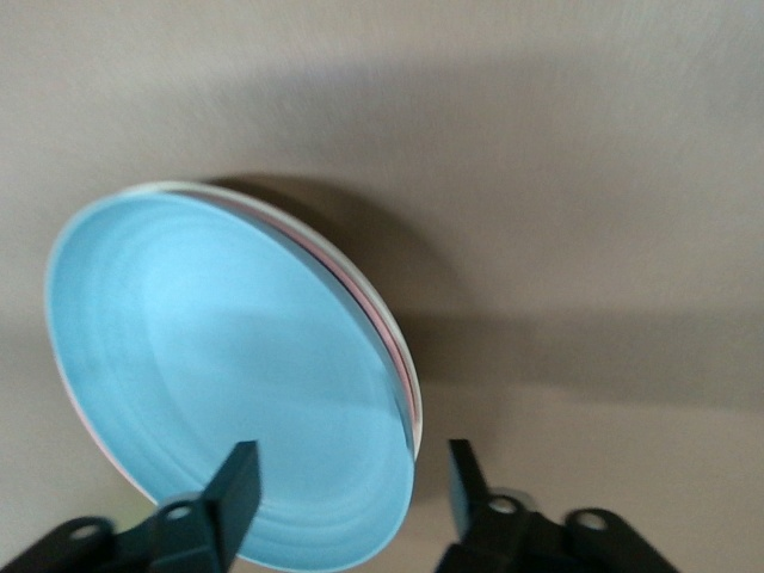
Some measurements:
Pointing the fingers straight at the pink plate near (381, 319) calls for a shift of 1.0 cm right and 4.6 cm up.
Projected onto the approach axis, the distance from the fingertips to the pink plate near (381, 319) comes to 1.8 cm.
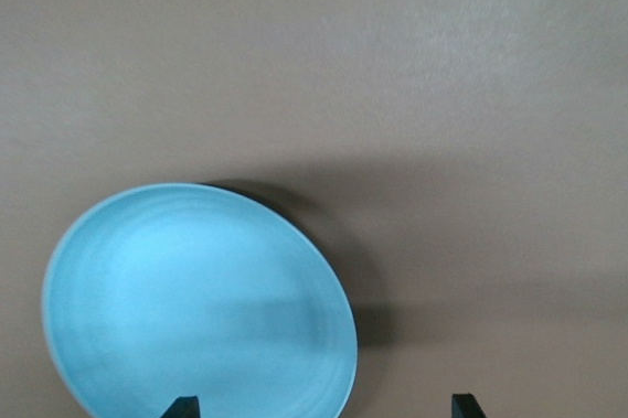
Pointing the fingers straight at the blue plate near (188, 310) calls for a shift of 10.3 cm left and 0.0 cm up.
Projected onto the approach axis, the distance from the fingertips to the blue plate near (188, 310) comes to 13.1 cm.
